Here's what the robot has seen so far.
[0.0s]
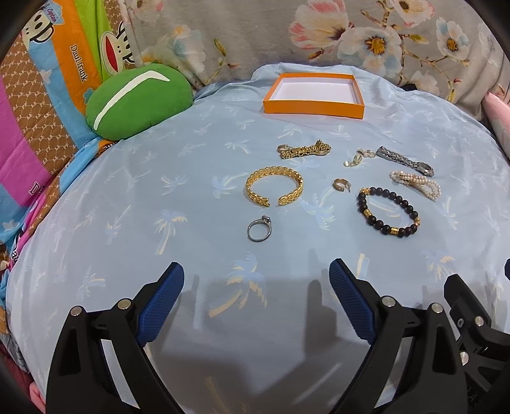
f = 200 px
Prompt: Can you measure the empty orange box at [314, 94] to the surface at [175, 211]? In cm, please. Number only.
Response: 42.4

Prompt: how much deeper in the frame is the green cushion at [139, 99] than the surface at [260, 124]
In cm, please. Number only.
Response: 9.5

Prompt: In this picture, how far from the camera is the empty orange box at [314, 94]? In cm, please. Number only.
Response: 41.3

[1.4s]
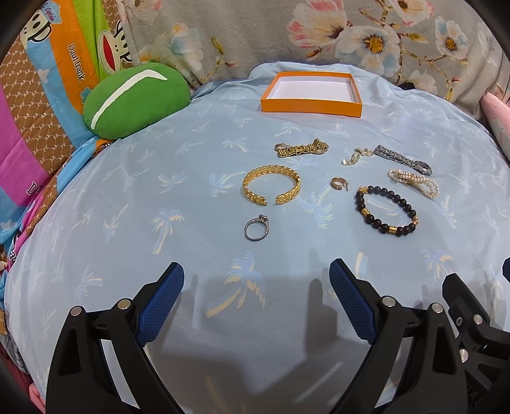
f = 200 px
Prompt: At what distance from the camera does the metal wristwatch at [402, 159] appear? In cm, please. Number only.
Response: 20.5

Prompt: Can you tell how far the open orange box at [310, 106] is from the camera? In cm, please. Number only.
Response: 33.6

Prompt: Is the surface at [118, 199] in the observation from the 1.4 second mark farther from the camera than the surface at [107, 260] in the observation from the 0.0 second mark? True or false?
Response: True

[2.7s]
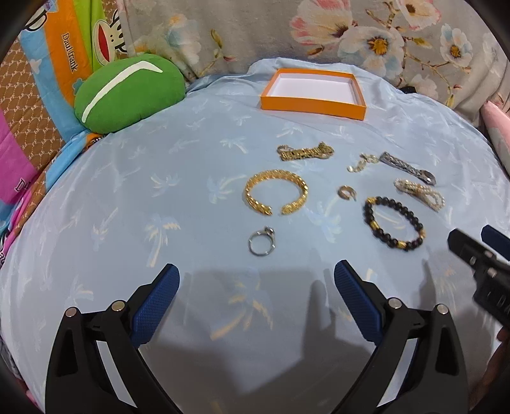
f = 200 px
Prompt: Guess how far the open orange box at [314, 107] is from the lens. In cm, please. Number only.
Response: 32.3

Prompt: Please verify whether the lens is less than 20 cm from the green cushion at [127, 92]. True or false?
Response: False

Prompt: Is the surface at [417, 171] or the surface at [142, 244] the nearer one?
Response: surface at [142, 244]

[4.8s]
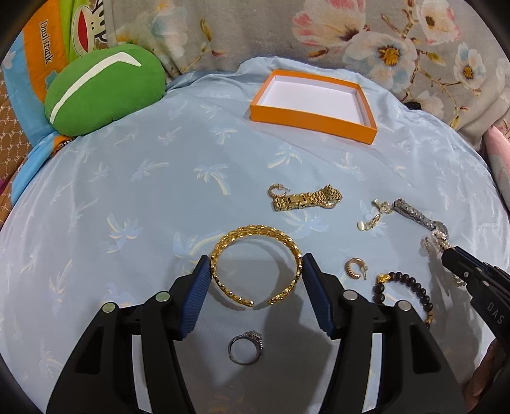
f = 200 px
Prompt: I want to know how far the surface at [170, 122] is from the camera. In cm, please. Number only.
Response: 29.8

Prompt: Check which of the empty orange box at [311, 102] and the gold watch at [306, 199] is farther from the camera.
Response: empty orange box

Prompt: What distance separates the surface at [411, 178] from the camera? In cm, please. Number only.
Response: 21.6

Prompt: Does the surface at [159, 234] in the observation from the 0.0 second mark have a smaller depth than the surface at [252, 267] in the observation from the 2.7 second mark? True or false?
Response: False

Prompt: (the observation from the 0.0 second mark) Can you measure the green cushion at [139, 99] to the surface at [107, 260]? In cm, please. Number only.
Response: 48.3

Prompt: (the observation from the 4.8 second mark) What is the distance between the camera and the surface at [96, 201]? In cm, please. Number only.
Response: 17.4

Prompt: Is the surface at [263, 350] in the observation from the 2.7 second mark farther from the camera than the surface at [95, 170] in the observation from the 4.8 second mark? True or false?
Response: False

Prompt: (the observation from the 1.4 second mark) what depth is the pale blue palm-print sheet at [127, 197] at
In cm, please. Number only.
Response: 23.1

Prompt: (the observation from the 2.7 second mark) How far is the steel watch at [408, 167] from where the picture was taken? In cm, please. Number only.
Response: 19.8

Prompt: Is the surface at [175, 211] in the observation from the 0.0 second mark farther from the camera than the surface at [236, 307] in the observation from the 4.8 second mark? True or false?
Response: True

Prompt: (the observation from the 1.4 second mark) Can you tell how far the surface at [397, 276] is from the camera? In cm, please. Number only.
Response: 11.3

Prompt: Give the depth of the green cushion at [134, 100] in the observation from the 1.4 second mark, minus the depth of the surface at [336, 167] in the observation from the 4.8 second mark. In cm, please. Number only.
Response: 20.1

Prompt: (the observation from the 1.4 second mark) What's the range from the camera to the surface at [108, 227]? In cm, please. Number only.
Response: 19.5

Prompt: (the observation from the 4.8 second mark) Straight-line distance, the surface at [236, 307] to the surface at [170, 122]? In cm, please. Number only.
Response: 31.3

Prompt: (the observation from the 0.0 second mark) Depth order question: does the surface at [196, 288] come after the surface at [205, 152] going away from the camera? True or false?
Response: False

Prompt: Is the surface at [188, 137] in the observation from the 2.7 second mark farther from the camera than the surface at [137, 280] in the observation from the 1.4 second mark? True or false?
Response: True

